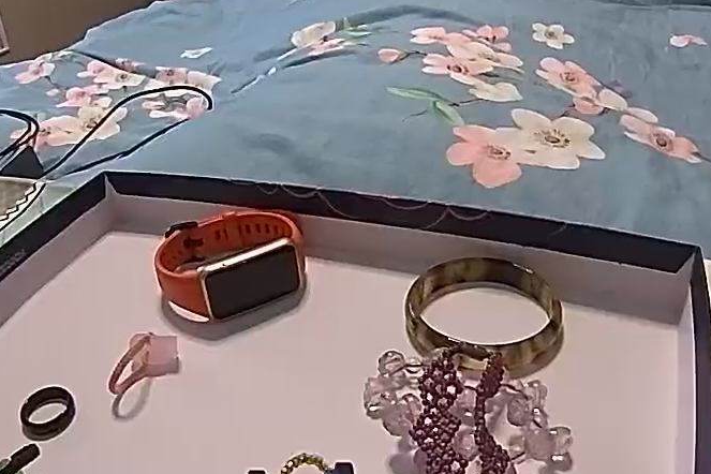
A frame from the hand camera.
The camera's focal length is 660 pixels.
Relative to the camera, the orange watch sits at a depth of 0.263 metres.
To fit around the orange watch, the fingers should spread 0.062 metres.
